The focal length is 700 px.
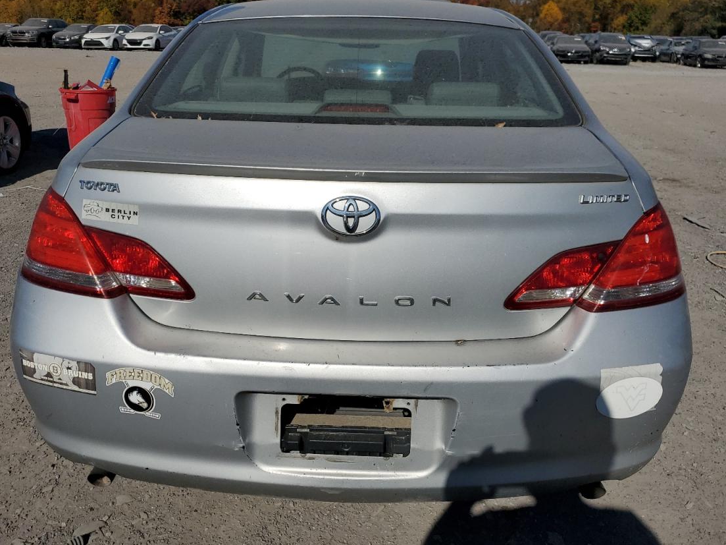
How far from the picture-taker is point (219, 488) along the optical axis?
76.5 inches

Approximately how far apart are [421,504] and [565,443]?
773 millimetres

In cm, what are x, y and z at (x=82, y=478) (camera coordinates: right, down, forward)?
(-101, 74, 253)

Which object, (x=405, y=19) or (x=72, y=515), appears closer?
(x=72, y=515)

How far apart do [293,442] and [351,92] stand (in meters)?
1.32

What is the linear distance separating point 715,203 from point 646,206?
5581mm

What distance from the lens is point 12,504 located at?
7.78 ft

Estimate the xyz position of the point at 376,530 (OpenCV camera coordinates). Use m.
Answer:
(0.05, 0.86, 2.36)

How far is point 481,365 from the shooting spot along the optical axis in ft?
5.91

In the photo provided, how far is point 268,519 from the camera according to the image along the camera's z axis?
239 cm

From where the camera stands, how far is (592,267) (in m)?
1.87

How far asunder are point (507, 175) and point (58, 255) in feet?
4.04

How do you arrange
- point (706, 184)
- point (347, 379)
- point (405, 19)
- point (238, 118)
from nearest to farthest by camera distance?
point (347, 379), point (238, 118), point (405, 19), point (706, 184)

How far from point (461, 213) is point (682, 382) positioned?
0.81m

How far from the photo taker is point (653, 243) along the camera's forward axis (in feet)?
6.32

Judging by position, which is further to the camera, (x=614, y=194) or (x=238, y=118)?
(x=238, y=118)

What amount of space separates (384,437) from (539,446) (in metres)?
0.41

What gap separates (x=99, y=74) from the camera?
2042 cm

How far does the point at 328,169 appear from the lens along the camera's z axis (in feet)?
5.83

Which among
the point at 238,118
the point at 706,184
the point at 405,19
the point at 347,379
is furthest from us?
the point at 706,184

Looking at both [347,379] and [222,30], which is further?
[222,30]

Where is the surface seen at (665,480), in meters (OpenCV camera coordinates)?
(1.13, 0.77, 2.67)

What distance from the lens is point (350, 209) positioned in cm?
175
